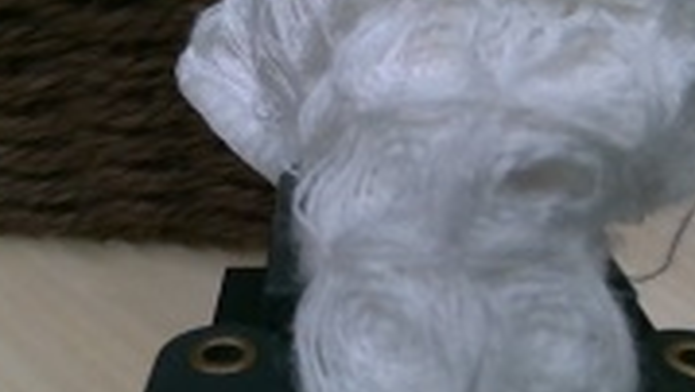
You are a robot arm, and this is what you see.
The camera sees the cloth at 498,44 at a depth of 6.8 cm.
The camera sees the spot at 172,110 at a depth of 17.1 cm.
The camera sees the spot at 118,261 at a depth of 21.4 cm.
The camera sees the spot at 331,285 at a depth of 7.3 cm.
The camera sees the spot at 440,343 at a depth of 6.8 cm.
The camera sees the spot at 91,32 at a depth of 15.3 cm.
